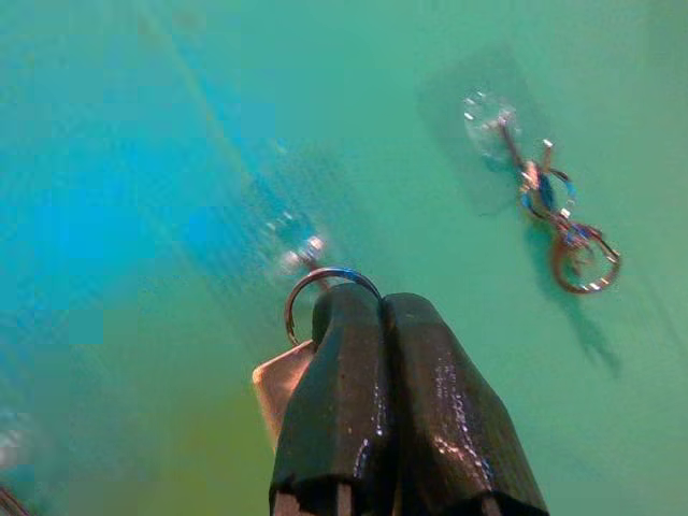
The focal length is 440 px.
The distance between the lens and the surface at (592,492) is 0.181 m.
Of the surface at (389,88) and the surface at (289,372), the one nearer the lens is the surface at (289,372).
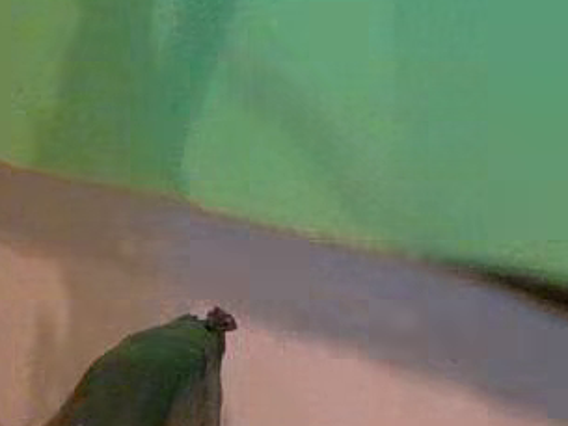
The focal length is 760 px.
The distance between the lens and the surface at (511,412) is 0.309 m.
Of the surface at (388,75) and the surface at (511,296), the one nearer the lens is the surface at (388,75).
